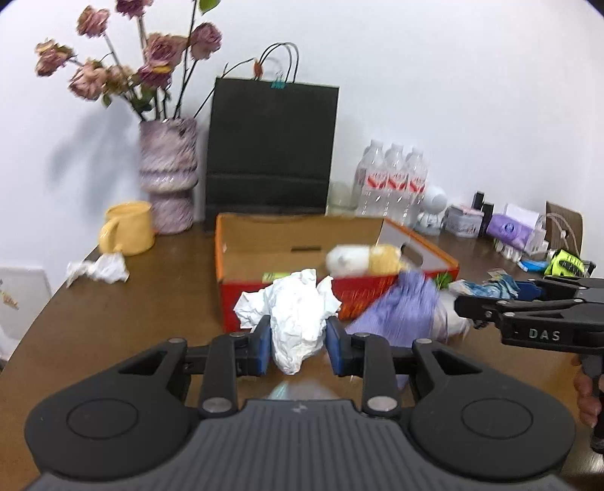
Q1. Determine the distance from point column 228, row 371 to the lilac pouch at column 399, row 313. I need it in cm.
A1. 26.1 cm.

Q2. In three-dimensional space, how far apart are the plain white crumpled tissue at column 296, row 313 and point column 452, row 434, in cm?
A2. 10.1 cm.

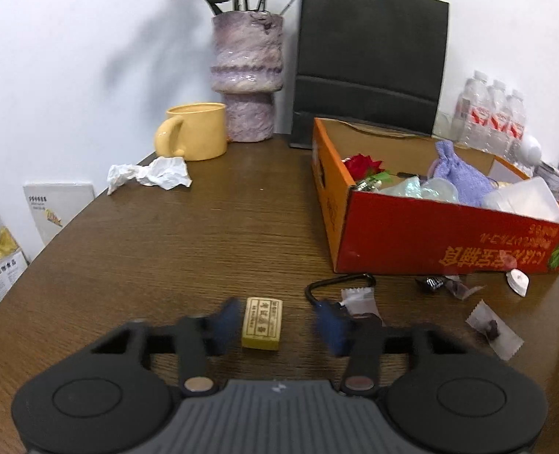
Q3. Determine the distance from point column 228, row 30 to the yellow block at column 261, row 323. I need it in cm.
A3. 43.5 cm.

Q4. In three-dimensional space, how far apart are point column 134, row 56 and point column 73, row 273, in cm?
A4. 55.8 cm.

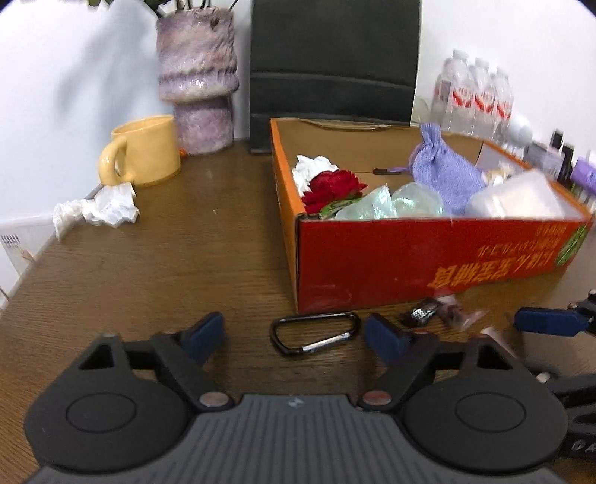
Q5. Determine the distance from point column 237, row 65 to the crumpled tissue at column 99, row 209. I need it in cm.
A5. 34.0 cm.

Q6. In three-dimensional space, how far apart are the purple vase at column 197, row 78 and the black paper bag at column 335, row 56, in cm?
A6. 20.3 cm.

